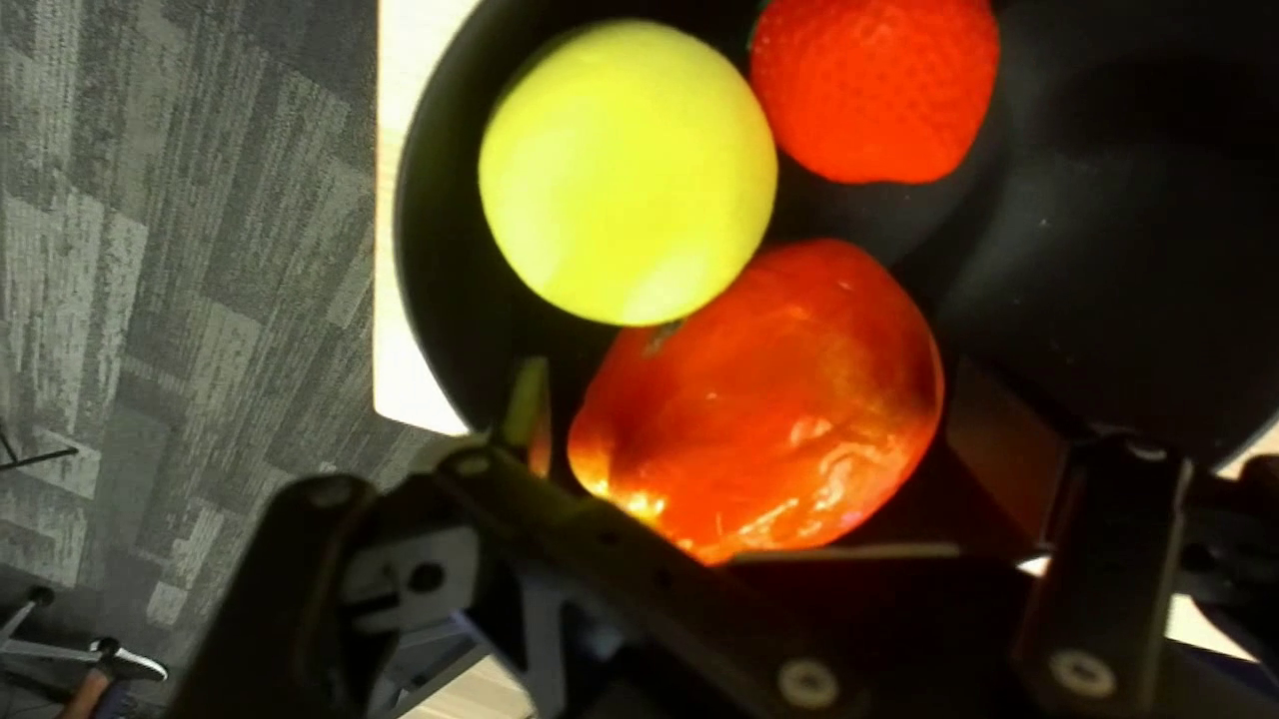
Hauling the yellow ball over to the red strawberry @ (874, 91), which side of the yellow ball is the leading side, left or right?
right
Sweeping your eyes right to left across the picture, which one do you see second, the red strawberry @ (874, 91) or the yellow ball?
the yellow ball
Turn the image upside down: which of the shiny red pepper @ (769, 409) or the yellow ball would now appear higher?
the shiny red pepper
